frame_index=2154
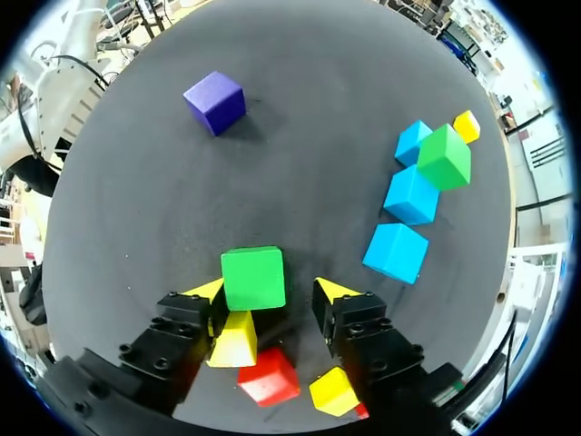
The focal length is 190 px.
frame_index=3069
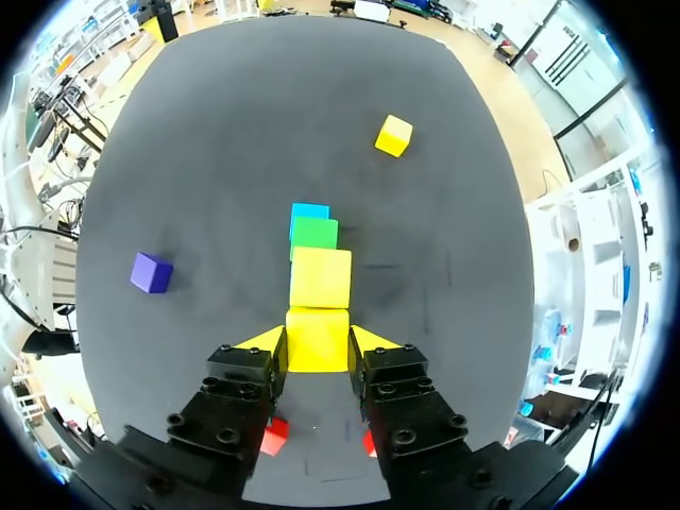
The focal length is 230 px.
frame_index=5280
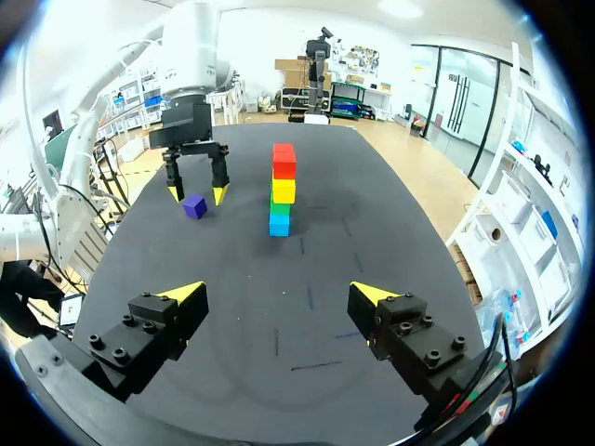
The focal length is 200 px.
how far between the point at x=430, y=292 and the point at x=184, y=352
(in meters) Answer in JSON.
{"result_m": 0.361}
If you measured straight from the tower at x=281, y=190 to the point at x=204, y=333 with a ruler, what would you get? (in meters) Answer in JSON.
{"result_m": 0.214}
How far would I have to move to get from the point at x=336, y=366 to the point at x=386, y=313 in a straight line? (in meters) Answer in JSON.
{"result_m": 0.174}
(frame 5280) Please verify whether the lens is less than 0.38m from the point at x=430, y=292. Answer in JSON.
{"result": true}
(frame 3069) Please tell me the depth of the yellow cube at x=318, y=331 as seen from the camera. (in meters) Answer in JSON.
{"result_m": 0.100}
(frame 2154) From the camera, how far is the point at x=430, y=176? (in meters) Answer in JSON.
{"result_m": 0.095}
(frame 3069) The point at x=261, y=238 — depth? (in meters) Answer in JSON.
{"result_m": 0.202}
